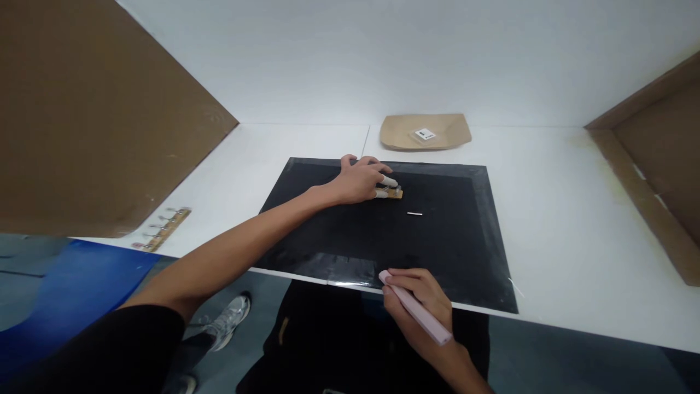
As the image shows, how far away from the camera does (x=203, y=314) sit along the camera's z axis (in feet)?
2.65

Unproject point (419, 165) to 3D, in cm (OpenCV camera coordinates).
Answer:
(14.4, -8.9, 38.0)

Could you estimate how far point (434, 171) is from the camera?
36.7 centimetres

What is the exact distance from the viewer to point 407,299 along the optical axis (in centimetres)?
20.7

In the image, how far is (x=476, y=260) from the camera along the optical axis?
0.885 ft

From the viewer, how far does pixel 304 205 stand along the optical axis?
230 mm

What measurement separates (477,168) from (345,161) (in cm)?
27.8

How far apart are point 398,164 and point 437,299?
31.2 cm

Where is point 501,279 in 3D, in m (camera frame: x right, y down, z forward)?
(0.217, 0.163, 0.254)

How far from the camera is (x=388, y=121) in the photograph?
16.38 inches

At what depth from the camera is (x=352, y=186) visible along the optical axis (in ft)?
0.82

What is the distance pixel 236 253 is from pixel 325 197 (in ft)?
0.43

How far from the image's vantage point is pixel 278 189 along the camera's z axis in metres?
0.39

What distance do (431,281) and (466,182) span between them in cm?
25.4

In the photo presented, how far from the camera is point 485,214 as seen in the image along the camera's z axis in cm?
30.7

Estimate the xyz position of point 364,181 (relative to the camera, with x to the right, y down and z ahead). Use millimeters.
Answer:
(16, -28, 258)

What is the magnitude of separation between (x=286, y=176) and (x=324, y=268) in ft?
0.89
